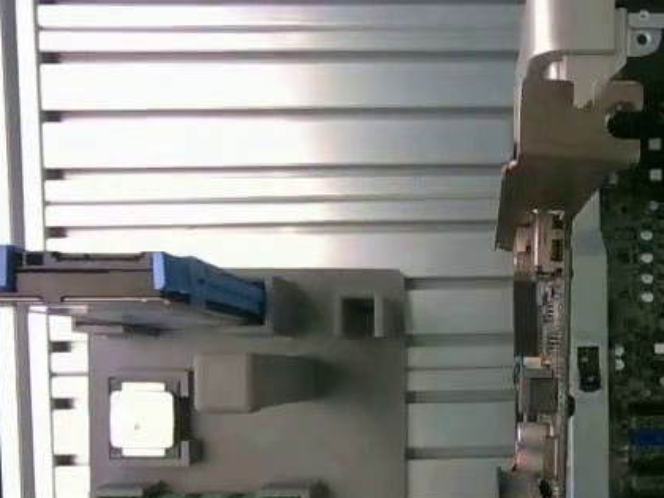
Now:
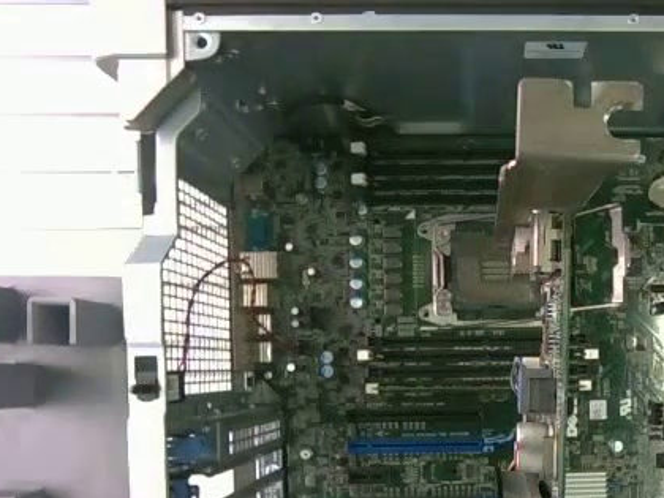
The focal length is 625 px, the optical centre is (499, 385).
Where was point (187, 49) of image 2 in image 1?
[628, 46]
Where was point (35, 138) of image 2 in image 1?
[312, 133]
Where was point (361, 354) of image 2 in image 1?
[658, 348]
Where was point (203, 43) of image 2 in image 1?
[643, 40]
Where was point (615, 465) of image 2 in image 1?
out of view
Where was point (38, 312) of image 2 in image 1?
[342, 305]
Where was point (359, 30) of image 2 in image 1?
out of view
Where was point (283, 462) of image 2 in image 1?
hidden
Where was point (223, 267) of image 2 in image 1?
hidden
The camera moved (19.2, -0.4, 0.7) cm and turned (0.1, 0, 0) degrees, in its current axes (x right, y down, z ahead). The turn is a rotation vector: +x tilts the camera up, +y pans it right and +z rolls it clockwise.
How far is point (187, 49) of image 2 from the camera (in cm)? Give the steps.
Match in image 1: (628, 46)
Lens distortion: small
With the camera's turn undone = (628, 46) rotated by (-0.1, 0, 0) degrees = (628, 47)
Disparity in x = 628 - 187 = 441 px
Pixels from centre = 628 - 499 = 129 px
Depth = (focal length * move right - pixels from centre * move ahead) / disparity = (625 * 19.2 - 129 * 0.7) / 441 = (12000 - 90.3) / 441 = 11909.7 / 441 = 27.0 cm
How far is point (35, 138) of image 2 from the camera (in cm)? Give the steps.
Match in image 1: (312, 133)
Lens distortion: too large to triangulate
Depth ≈ 42.9 cm
